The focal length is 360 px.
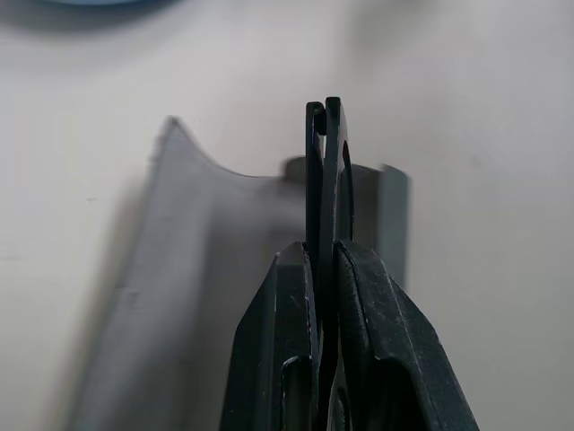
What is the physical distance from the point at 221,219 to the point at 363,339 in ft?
0.335

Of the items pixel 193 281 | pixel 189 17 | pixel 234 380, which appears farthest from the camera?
pixel 189 17

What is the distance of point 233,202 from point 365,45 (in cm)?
11.6

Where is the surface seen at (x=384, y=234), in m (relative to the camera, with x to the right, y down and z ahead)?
(0.042, 0.008, 0.153)

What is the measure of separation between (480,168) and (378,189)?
0.054 meters

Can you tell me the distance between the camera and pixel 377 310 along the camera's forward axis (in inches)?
2.55

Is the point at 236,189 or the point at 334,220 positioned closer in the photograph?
the point at 334,220

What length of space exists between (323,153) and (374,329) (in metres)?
0.054

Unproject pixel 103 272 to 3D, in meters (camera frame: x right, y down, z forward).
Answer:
(-0.074, 0.022, 0.141)

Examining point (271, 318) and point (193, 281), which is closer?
point (271, 318)

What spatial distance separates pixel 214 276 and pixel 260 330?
82mm

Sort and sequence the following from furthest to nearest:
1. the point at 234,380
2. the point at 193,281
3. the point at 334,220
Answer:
the point at 193,281
the point at 334,220
the point at 234,380

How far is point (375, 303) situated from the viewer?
66 millimetres

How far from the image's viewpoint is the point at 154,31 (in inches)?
7.36

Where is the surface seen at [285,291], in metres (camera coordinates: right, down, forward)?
(0.000, 0.015, 0.071)

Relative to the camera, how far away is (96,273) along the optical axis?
140 mm

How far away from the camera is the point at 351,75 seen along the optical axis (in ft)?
0.604

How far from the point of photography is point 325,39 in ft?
0.628

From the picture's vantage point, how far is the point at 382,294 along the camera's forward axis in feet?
0.224

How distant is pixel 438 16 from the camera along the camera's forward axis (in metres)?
0.202

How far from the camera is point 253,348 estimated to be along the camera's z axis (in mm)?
61

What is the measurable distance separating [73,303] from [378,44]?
19.4 cm
